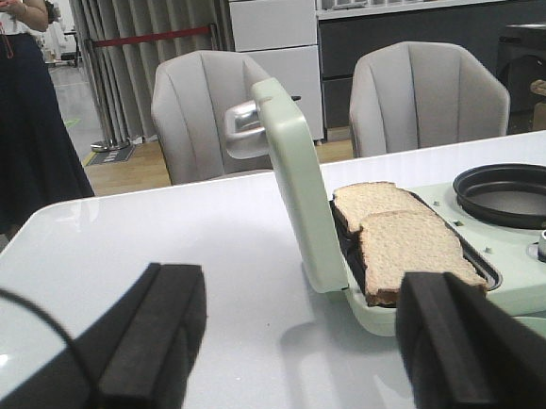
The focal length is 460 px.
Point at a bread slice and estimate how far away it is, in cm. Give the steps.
Position in the image: (401, 242)
Edges: (364, 262), (460, 246)
Span in the image = √((460 − 364)² + (262 − 246)²) = 97 px
Physical span ≈ 10.0 cm
Distance = focal length × physical span ÷ span in the image = 460 × 10.0 ÷ 97 = 47.4 cm
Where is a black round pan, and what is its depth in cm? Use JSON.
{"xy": [514, 195], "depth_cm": 62.6}
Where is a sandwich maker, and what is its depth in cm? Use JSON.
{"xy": [545, 285], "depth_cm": 44.0}
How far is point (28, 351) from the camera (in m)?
0.500
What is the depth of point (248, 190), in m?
0.862
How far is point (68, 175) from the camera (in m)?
2.074
